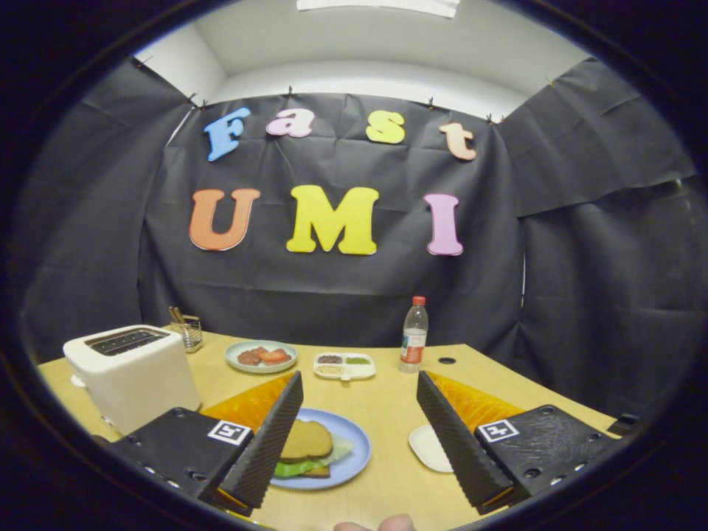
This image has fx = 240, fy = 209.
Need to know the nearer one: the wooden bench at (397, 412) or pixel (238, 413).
pixel (238, 413)

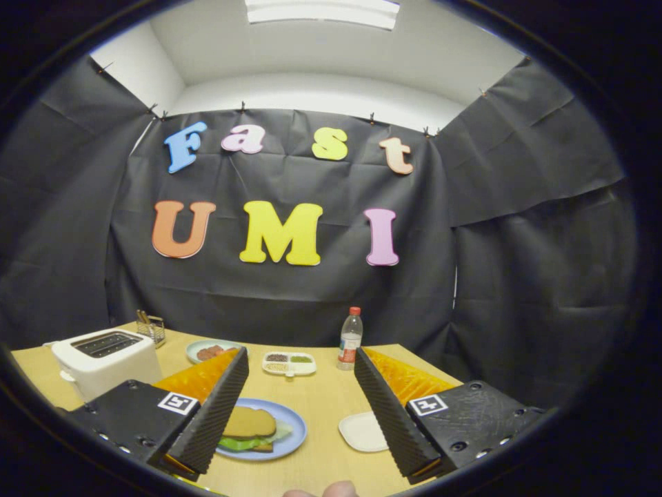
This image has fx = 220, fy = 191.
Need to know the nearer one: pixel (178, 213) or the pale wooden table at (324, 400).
the pale wooden table at (324, 400)

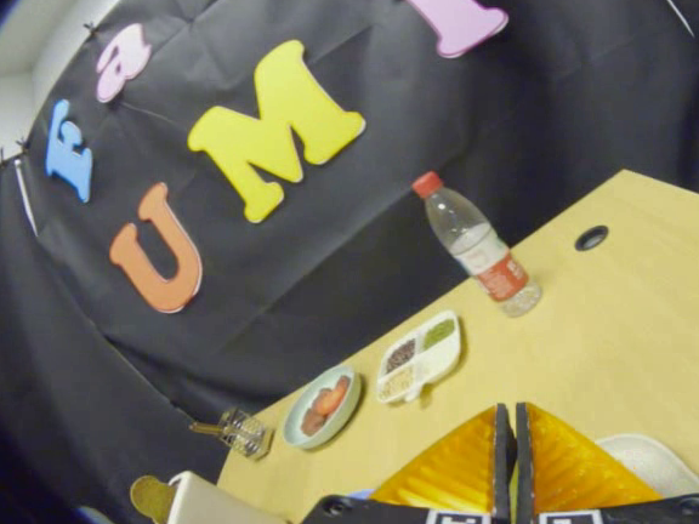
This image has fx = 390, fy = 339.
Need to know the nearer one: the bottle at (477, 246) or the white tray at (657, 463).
the white tray

